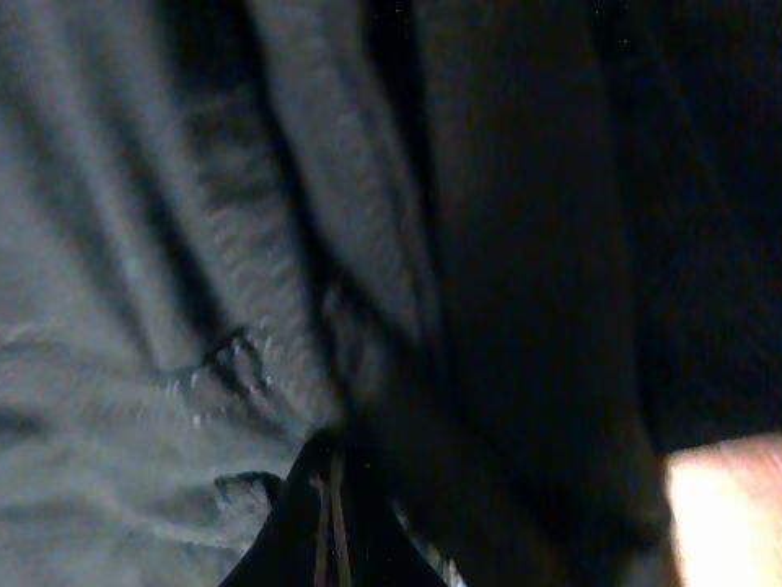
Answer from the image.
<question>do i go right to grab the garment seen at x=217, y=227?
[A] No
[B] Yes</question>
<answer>[A]</answer>
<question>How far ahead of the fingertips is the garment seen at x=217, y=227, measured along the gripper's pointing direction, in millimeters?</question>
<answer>31 millimeters.</answer>
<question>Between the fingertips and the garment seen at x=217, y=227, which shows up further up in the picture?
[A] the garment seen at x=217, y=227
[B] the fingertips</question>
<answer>[A]</answer>
